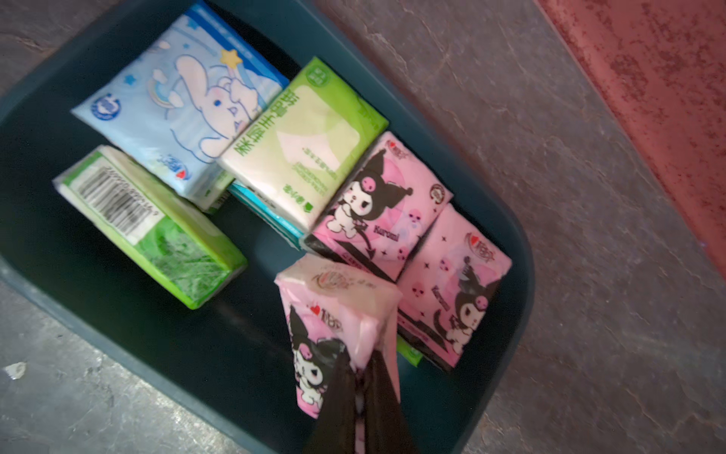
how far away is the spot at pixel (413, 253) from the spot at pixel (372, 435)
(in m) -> about 0.090 metres
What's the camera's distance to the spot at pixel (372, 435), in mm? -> about 63 millimetres
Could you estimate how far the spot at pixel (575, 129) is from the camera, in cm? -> about 25.5 centimetres
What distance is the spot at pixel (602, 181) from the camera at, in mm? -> about 260 millimetres
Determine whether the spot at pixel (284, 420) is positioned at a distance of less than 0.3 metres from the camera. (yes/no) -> yes
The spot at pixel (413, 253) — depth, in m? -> about 0.141 metres
